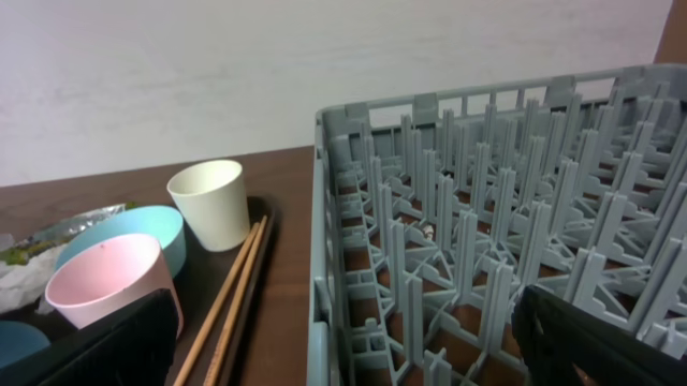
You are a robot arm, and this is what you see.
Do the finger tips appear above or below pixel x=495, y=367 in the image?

Above

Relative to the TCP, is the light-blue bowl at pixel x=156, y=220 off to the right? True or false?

False

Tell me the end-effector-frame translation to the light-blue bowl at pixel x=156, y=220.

0.208 meters left, then 0.119 meters down, then 0.265 meters forward

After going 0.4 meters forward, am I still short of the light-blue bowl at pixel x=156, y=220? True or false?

False

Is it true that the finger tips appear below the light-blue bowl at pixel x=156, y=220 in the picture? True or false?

True

